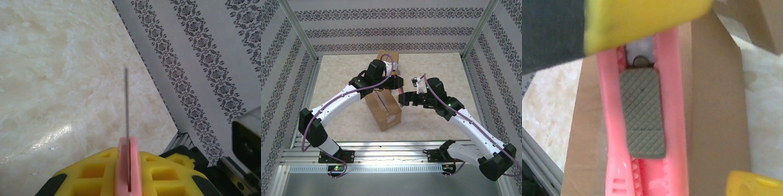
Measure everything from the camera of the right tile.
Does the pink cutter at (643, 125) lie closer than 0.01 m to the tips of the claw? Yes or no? No.
